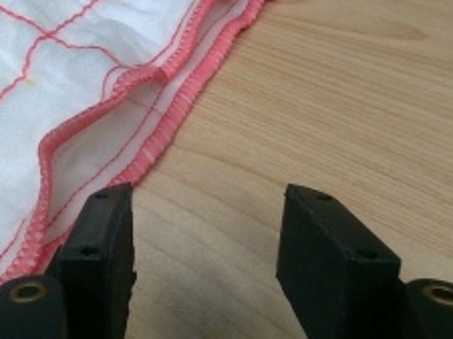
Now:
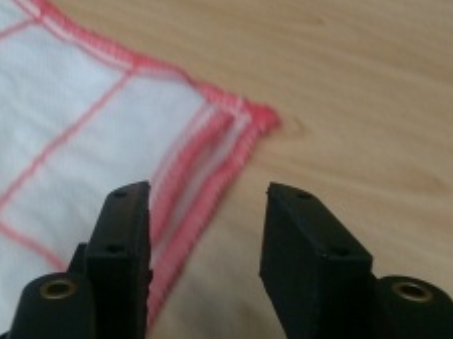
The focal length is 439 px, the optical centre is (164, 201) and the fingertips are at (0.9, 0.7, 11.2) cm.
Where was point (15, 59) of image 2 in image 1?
out of view
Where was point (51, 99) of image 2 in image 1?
out of view
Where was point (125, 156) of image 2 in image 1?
[157, 5]
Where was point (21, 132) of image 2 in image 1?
out of view
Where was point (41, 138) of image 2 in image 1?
out of view
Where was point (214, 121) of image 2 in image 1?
out of view
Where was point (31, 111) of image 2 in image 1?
out of view
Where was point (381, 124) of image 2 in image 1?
out of view
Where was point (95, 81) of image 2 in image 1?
out of view
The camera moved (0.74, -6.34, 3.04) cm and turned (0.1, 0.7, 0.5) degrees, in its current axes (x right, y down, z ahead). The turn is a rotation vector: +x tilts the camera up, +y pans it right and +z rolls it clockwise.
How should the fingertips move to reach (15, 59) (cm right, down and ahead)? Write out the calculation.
Same point in image 1: out of view, so can't triangulate
Depth by eye ≈ 15.9 cm
Right of the camera = (x - centre x) * depth / focal length = (15 - 164) * 15.9 / 439 = -5.4 cm
Down from the camera = (y - centre y) * depth / focal length = (59 - 201) * 15.9 / 439 = -5.1 cm
Offset = (right, down, depth) - fingertips = (-5.4, -5.1, 15.9) - (0.9, 0.7, 11.2) = (-6.3, -5.8, 4.7) cm
Between the fingers? no
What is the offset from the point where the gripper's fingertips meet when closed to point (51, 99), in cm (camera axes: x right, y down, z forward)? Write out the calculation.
Same point in image 1: out of view, so can't triangulate
Depth by eye ≈ 15.6 cm
Right of the camera = (x - centre x) * depth / focal length = (51 - 164) * 15.6 / 439 = -4.0 cm
Down from the camera = (y - centre y) * depth / focal length = (99 - 201) * 15.6 / 439 = -3.6 cm
Offset = (right, down, depth) - fingertips = (-4.0, -3.6, 15.6) - (0.9, 0.7, 11.2) = (-4.9, -4.3, 4.4) cm
Between the fingers? no
